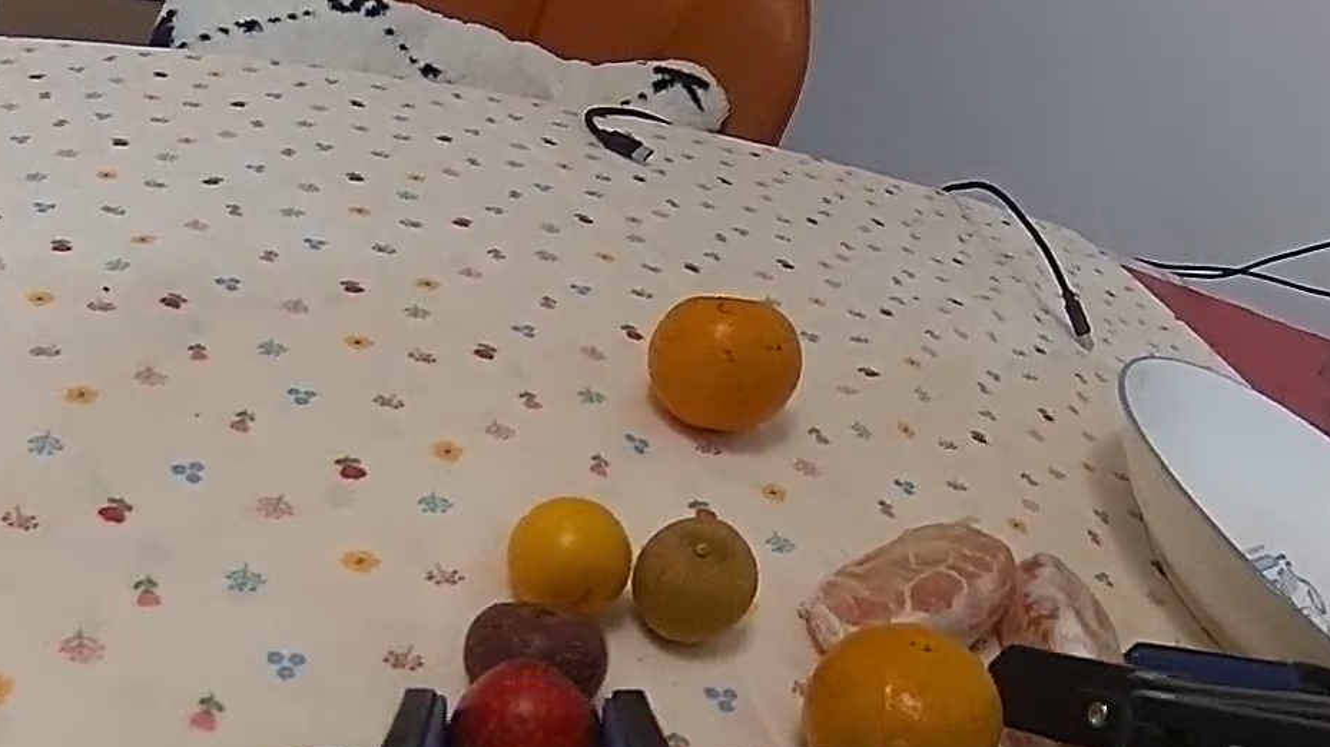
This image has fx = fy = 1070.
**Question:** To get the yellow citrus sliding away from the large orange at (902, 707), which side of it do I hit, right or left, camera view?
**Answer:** Right

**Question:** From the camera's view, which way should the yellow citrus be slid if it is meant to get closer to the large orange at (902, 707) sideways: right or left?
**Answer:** Right

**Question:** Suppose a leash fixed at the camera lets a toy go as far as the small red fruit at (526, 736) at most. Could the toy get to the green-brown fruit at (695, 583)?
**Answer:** No

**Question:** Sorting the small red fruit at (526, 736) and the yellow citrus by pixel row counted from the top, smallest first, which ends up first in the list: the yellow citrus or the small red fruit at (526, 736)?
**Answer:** The yellow citrus

